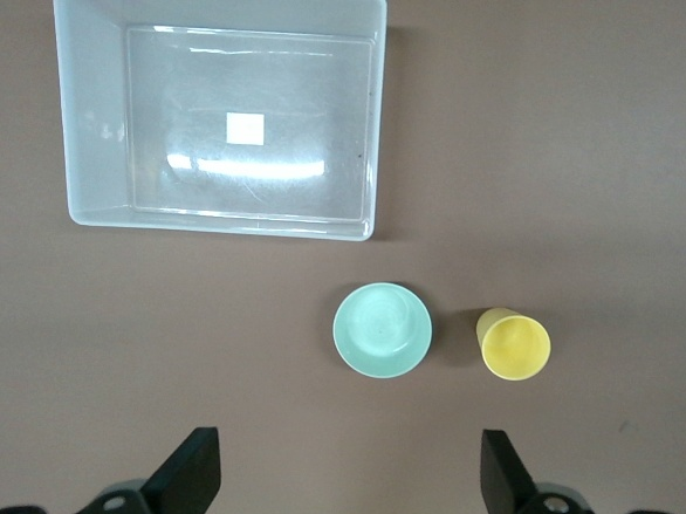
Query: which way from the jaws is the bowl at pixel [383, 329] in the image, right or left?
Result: Right.
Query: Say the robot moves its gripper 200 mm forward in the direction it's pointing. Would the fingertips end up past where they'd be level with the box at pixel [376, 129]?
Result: No.
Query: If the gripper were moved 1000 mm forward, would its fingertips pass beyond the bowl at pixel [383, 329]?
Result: Yes.
